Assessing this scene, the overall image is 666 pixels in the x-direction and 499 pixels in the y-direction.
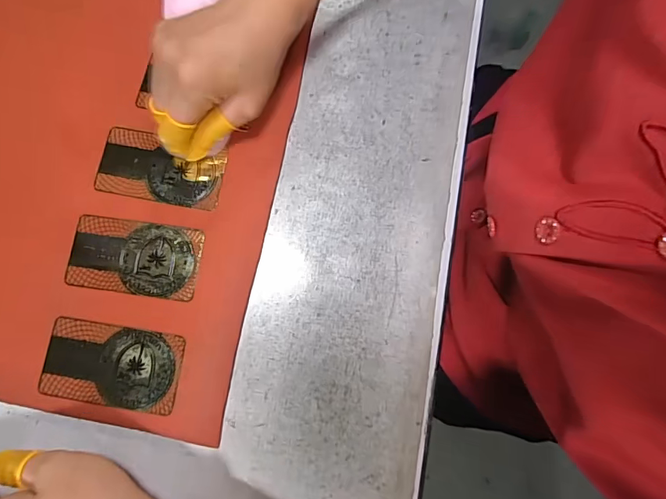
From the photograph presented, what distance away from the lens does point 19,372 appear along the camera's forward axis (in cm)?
24.0

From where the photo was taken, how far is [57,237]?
0.260 m

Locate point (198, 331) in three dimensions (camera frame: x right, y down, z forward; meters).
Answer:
(-0.086, 0.053, 0.260)

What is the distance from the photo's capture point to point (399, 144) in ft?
1.028

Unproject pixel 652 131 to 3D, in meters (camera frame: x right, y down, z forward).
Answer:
(0.121, -0.046, 0.184)

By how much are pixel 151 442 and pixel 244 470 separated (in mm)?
60

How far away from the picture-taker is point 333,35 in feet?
1.071

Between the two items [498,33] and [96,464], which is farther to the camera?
[498,33]

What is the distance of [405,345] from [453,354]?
0.462 ft

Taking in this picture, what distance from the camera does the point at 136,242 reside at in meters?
0.267

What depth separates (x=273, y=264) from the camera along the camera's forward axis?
284 millimetres

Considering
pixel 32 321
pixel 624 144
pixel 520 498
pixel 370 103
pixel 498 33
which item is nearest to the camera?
pixel 624 144

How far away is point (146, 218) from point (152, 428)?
13.4cm

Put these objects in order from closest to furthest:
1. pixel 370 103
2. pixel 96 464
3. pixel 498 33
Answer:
pixel 96 464
pixel 370 103
pixel 498 33

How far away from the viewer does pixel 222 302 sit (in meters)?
0.270

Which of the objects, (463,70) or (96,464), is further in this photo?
(463,70)

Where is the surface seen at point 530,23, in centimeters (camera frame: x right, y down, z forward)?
(54.0, -63.1, 127.7)

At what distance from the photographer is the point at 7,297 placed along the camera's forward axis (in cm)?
24.8

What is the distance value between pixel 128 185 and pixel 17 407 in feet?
0.523

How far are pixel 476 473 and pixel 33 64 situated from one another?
1191 mm

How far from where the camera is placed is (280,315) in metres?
0.277

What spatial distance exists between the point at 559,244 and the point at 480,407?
254 mm

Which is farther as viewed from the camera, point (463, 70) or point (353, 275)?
point (463, 70)
